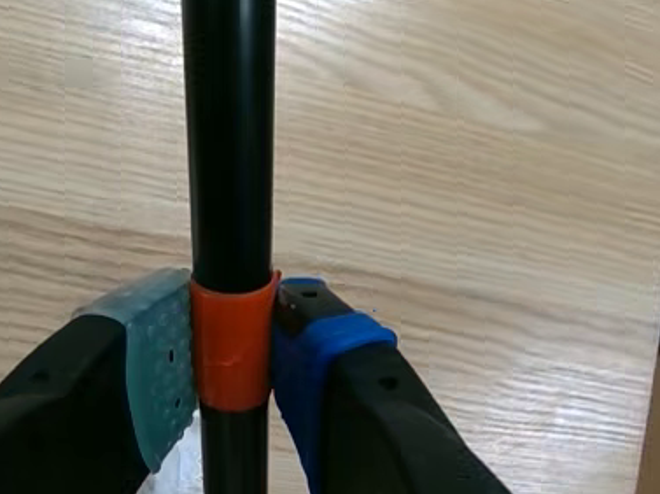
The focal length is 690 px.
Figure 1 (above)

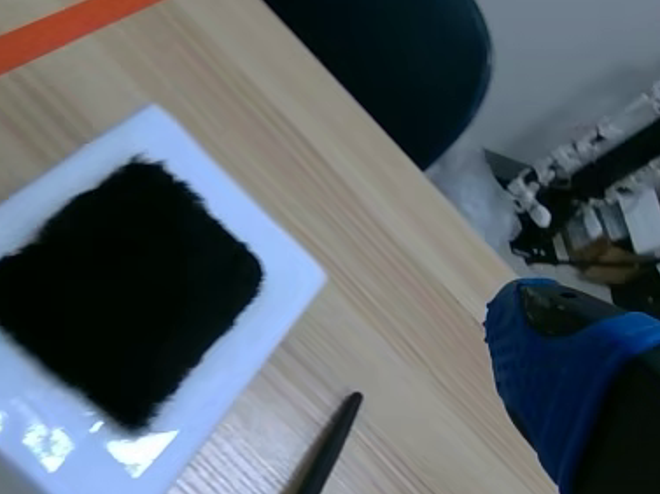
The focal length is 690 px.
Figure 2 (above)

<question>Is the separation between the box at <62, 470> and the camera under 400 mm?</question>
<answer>yes</answer>
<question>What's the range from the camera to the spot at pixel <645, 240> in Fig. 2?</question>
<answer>1757 mm</answer>
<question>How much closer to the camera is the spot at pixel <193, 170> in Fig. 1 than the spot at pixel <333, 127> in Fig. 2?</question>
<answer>383 mm</answer>
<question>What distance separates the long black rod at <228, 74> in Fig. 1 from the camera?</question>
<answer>96 mm</answer>
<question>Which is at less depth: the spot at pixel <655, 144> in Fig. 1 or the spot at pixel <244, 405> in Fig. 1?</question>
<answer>the spot at pixel <244, 405> in Fig. 1</answer>
